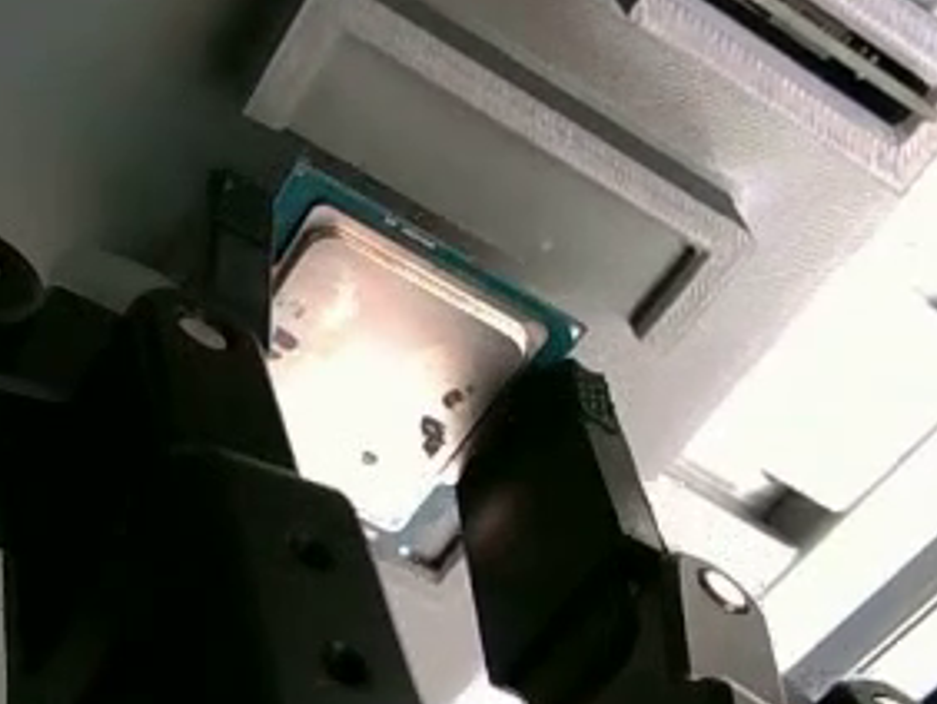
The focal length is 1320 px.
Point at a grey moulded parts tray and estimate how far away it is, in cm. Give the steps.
Pixel: (596, 224)
Endpoints: (288, 27), (708, 295)
Apparent span = sqrt((708 - 288)^2 + (295 - 27)^2) = 498 px
Real span: about 5.7 cm
Distance = focal length * real span / apparent span = 1320 * 5.7 / 498 = 15.1 cm
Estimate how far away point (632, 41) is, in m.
0.15
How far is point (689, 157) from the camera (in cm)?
15.7
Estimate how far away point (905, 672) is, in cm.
20.8
